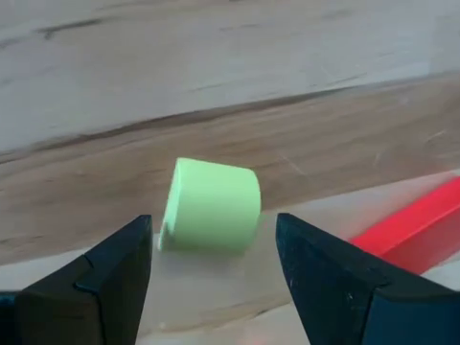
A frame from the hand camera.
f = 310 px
<question>If someone wants to set a spoon beside the red bar seen at (413, 225) on the side opposite the gripper, which side, right or left, in the camera's view should they use?</question>
<answer>right</answer>
<question>A hand reaching in from which edge of the photo is more likely to knock the red bar seen at (413, 225), right or left?</question>
<answer>right</answer>
